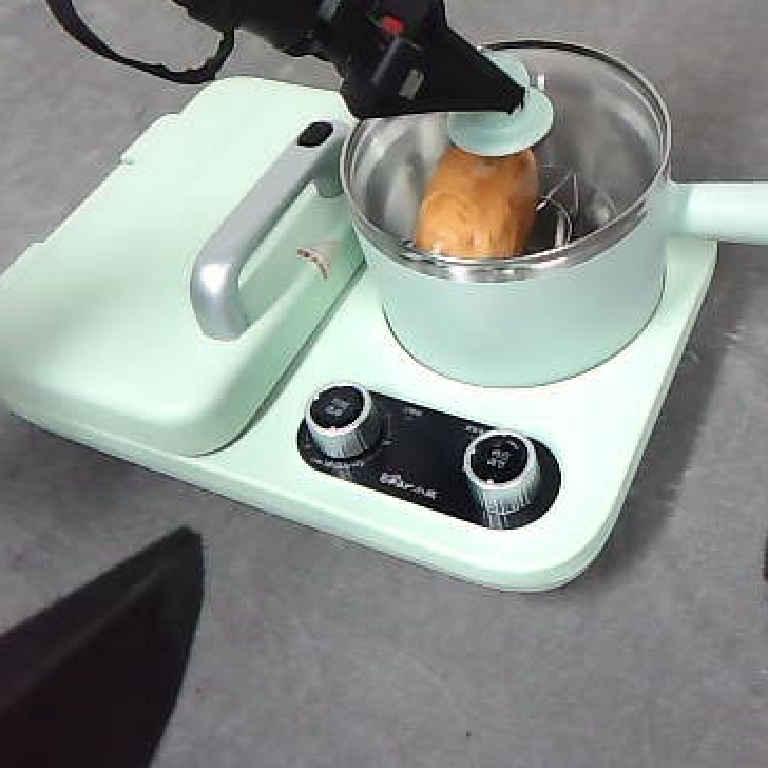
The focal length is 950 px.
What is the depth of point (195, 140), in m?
0.59
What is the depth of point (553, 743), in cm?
41.3
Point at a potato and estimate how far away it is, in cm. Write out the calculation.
Location: (480, 199)
Edges: (422, 200), (534, 206)
Span in pixels = sqrt((534 - 422)^2 + (206 - 200)^2) = 112 px
True span: about 5.6 cm
Distance from the camera = focal length * true span / span in pixels = 950 * 5.6 / 112 = 47.5 cm
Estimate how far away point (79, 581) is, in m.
0.50
